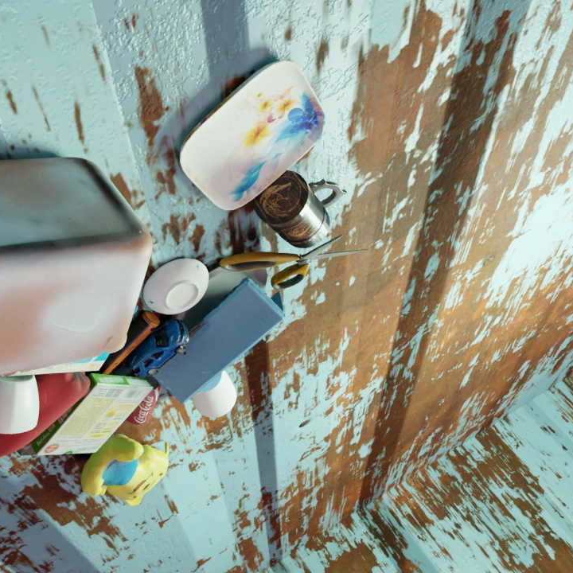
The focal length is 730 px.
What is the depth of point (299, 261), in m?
1.10
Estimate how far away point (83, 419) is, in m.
1.14
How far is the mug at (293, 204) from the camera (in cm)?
103.8
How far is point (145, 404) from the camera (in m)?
1.21
